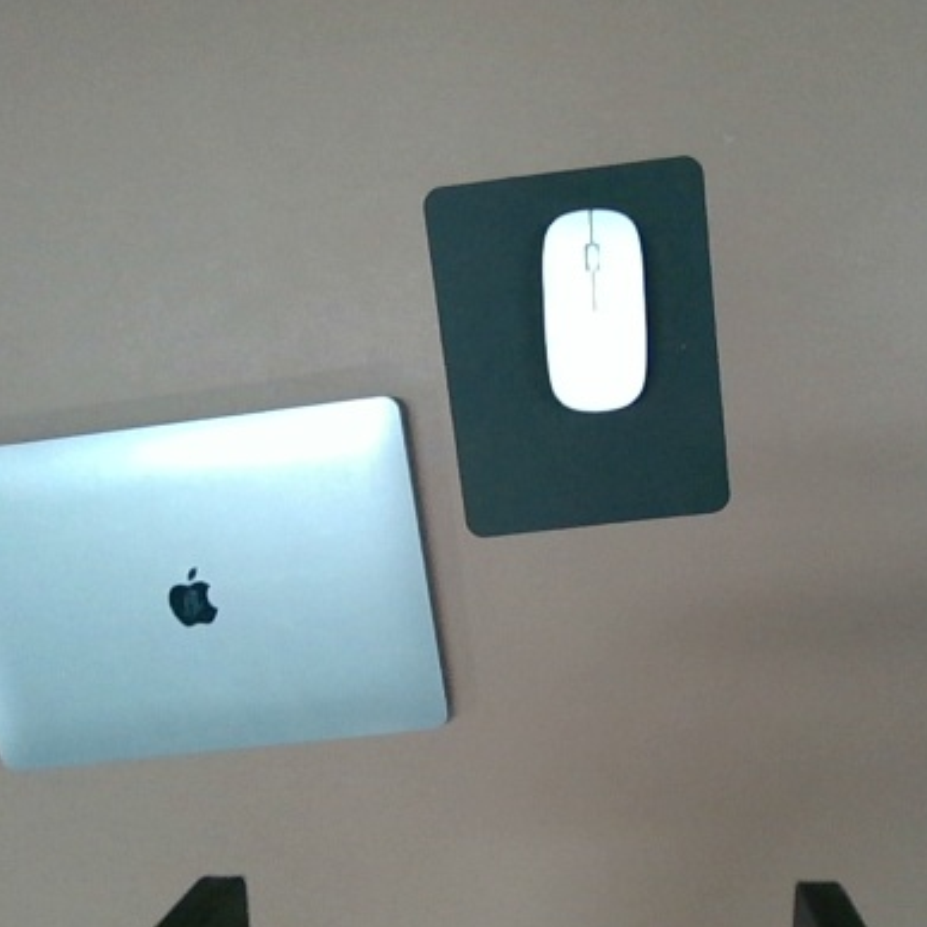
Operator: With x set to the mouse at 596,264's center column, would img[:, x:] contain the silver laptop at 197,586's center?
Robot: no
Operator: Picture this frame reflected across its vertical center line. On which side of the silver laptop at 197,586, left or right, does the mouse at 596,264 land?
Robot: left
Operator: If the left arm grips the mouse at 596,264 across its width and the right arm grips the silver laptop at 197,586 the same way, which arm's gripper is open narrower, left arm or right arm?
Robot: left arm
